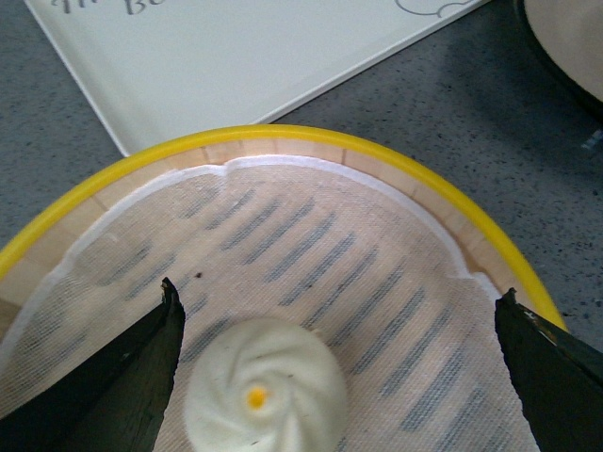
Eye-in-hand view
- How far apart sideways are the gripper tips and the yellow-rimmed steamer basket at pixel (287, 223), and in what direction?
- Left 1.5 centimetres
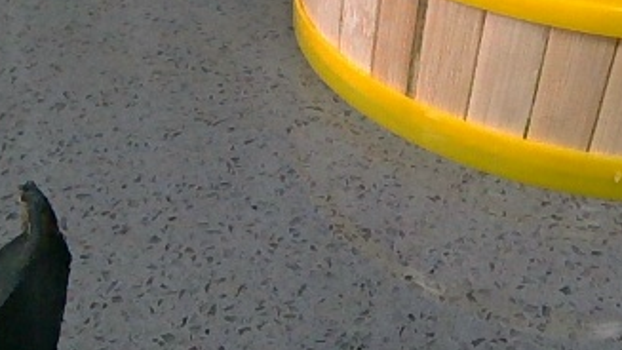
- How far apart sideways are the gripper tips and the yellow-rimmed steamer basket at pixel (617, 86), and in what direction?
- Right 7.4 centimetres
